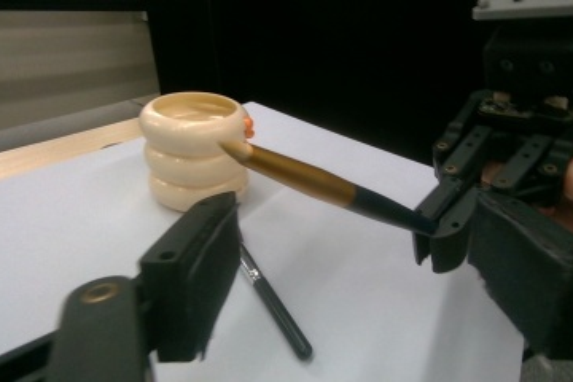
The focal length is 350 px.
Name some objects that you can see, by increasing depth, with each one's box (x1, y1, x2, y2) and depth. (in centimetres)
1. cream ceramic cup: [138, 92, 253, 212], 31.6 cm
2. orange object: [244, 116, 255, 138], 33.7 cm

